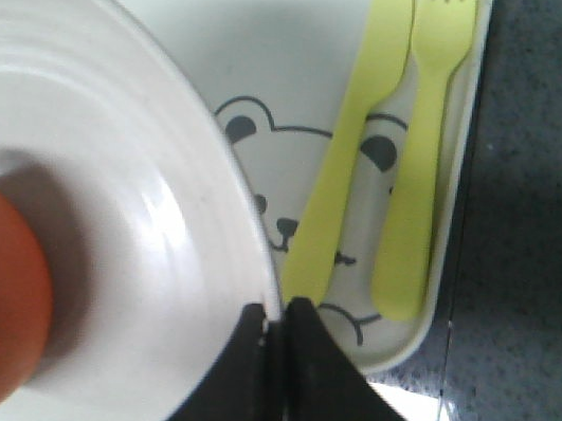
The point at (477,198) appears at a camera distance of 22.5 cm.
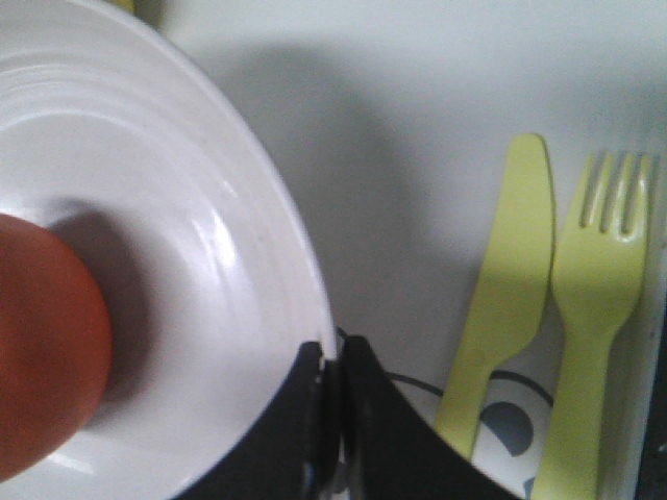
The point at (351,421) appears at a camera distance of 8.8 cm.
